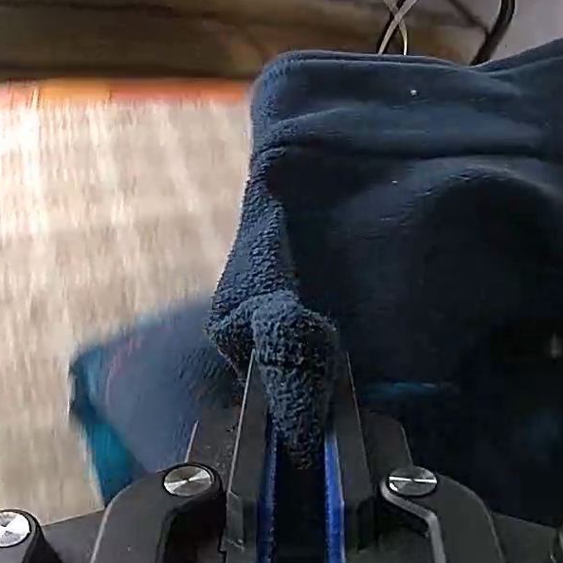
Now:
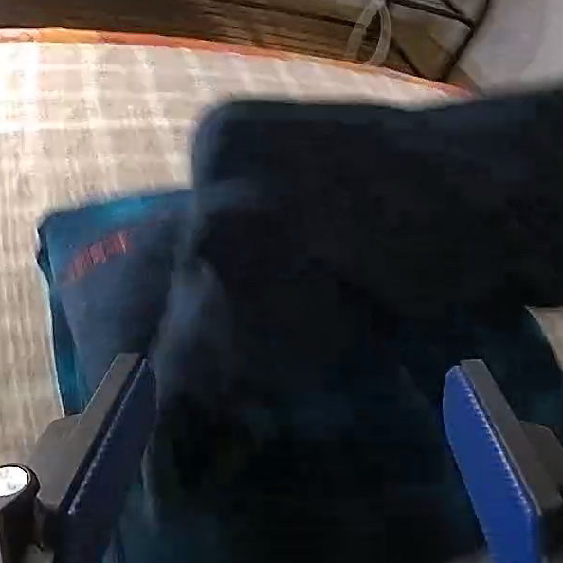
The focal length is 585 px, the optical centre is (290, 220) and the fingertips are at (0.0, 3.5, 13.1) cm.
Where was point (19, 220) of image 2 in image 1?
[38, 356]
